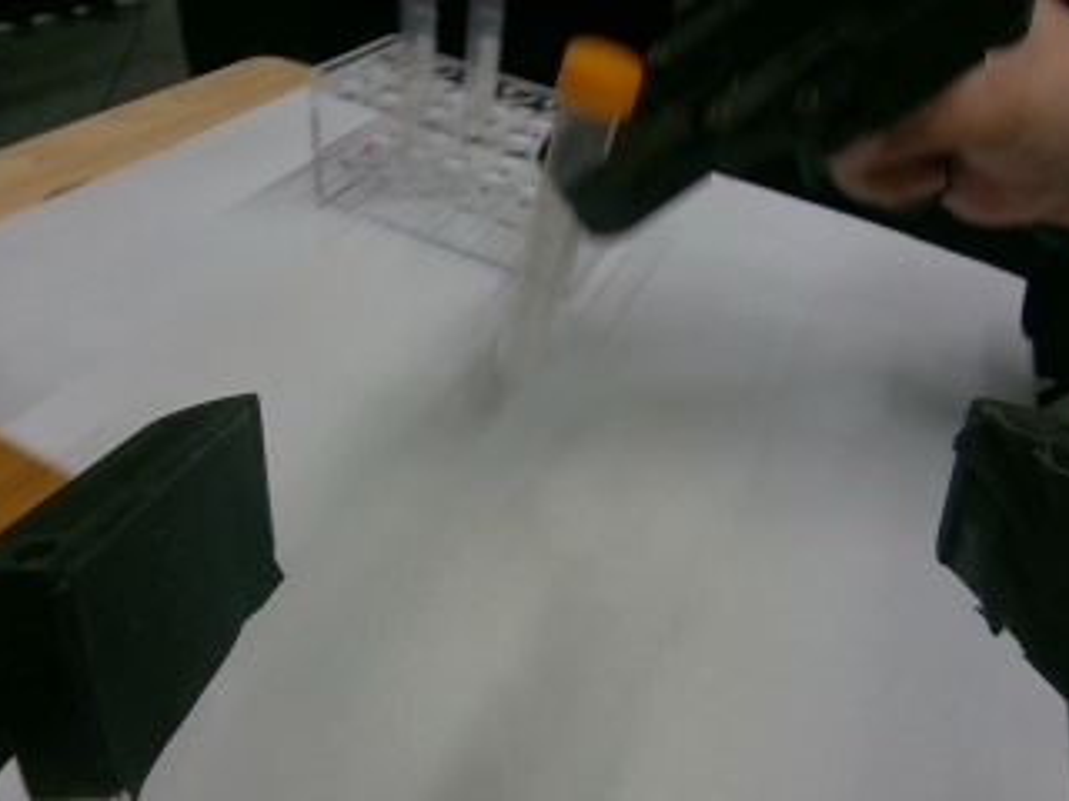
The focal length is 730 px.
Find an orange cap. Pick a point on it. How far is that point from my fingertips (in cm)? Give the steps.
Where the fingertips would meet: at (604, 443), depth ≈ 11.2 cm
Orange cap: at (599, 75), depth ≈ 18.7 cm
Ahead = object depth − fingertip depth = 18.7 − 11.2 = 7.5 cm
Right of the fingertips ≈ 0.6 cm
Down from the fingertips ≈ -9.1 cm
Total distance = √(ahead² + right² + down²) = √(7.5² + 0.6² + (-9.1)²) = 11.8 cm
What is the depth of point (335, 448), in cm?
28.1
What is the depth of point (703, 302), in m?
0.390
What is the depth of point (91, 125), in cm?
47.5
